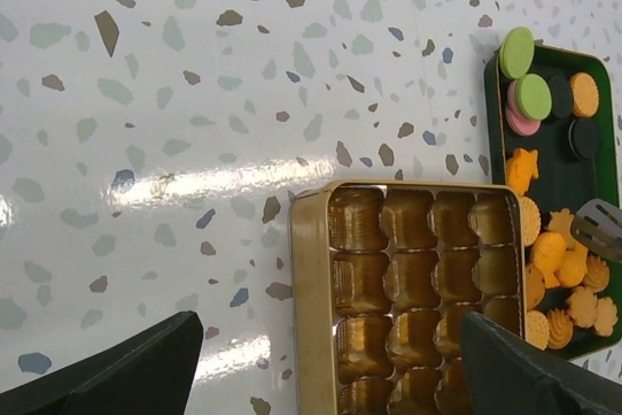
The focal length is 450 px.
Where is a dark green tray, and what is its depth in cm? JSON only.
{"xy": [568, 182], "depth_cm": 48.4}
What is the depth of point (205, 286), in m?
0.295
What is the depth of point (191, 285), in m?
0.290
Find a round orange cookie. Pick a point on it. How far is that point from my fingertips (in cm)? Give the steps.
Where the fingertips would meet: at (328, 320), depth ≈ 14.8 cm
Round orange cookie: at (560, 323), depth ≈ 44.7 cm
Ahead = object depth - fingertip depth = 44.7 - 14.8 = 29.9 cm
Right of the fingertips ≈ 21.7 cm
Down from the fingertips ≈ 5.3 cm
Distance = √(ahead² + right² + down²) = √(29.9² + 21.7² + 5.3²) = 37.3 cm
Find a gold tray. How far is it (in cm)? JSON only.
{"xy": [395, 259], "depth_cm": 32.7}
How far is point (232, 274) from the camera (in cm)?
30.3
